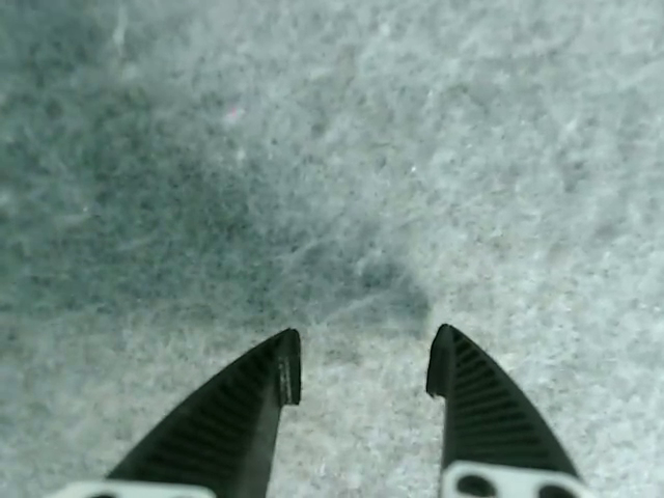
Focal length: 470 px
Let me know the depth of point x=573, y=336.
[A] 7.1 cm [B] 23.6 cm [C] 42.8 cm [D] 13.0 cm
D
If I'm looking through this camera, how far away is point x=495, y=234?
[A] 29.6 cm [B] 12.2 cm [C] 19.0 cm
B
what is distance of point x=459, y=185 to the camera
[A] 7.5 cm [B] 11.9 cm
B
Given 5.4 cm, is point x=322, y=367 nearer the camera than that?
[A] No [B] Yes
A
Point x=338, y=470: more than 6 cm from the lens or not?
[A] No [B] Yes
B
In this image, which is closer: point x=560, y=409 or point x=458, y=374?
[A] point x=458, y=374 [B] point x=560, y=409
A
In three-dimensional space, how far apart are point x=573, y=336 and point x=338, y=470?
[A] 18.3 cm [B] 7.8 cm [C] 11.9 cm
B
